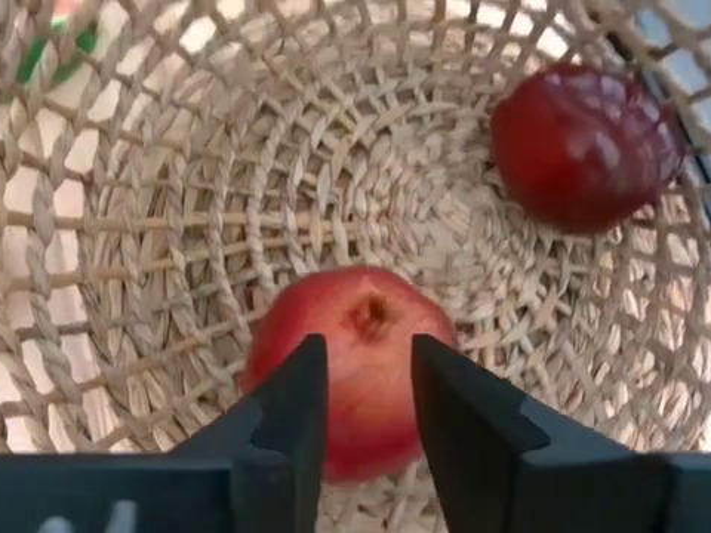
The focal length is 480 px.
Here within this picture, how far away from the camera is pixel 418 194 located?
0.278 m

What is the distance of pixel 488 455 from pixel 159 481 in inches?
1.91

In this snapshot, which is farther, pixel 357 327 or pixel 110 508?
pixel 357 327

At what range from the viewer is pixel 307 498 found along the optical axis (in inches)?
2.81

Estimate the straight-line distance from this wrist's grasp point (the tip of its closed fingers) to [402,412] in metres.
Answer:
0.023

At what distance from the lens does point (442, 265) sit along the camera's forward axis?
27.2cm

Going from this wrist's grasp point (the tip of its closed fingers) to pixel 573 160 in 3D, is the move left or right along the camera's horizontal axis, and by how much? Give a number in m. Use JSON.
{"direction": "right", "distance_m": 0.100}

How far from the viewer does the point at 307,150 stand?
0.267m

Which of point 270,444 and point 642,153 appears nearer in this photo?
point 270,444

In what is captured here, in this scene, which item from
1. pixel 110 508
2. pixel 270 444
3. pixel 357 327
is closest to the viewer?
pixel 110 508

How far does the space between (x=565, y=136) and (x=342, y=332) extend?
174 millimetres

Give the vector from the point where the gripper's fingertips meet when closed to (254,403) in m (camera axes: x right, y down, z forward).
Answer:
(-0.020, 0.001, -0.039)

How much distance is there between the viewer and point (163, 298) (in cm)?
23.6

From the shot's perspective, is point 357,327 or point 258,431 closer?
point 258,431

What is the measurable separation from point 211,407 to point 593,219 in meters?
0.214

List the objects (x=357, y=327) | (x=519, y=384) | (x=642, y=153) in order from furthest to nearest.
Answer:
(x=519, y=384)
(x=642, y=153)
(x=357, y=327)

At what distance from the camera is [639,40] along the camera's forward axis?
0.771 ft

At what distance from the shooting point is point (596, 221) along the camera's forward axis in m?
0.253

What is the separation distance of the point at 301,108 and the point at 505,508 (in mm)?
245

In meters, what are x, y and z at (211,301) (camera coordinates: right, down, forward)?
(-0.074, 0.018, 0.244)

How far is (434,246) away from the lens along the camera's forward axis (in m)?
0.274

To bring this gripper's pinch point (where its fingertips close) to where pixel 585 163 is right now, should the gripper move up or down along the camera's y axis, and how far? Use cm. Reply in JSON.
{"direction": "up", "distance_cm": 6.9}

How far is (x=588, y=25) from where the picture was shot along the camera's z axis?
0.249 meters

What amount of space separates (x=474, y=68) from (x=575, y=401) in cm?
19.7

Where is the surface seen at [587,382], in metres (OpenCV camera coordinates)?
(0.124, 0.062, 0.263)

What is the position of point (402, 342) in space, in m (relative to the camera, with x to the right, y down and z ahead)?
(0.012, 0.020, 0.126)

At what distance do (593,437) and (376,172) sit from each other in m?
0.225
